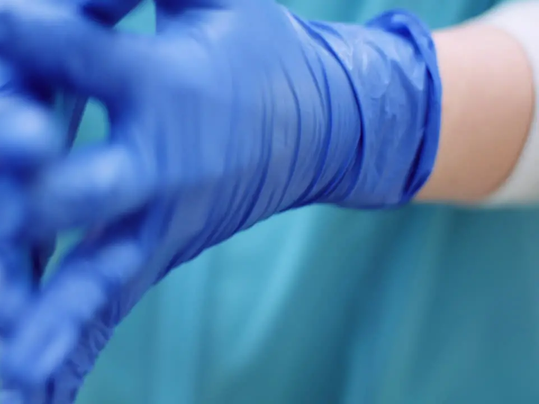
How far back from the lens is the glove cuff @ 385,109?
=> 37.5 cm
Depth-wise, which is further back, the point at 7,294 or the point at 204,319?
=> The point at 204,319
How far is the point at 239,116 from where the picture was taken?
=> 32.0 cm
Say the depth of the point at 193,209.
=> 31.7 cm
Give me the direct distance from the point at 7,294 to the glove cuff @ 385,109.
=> 16.4 cm
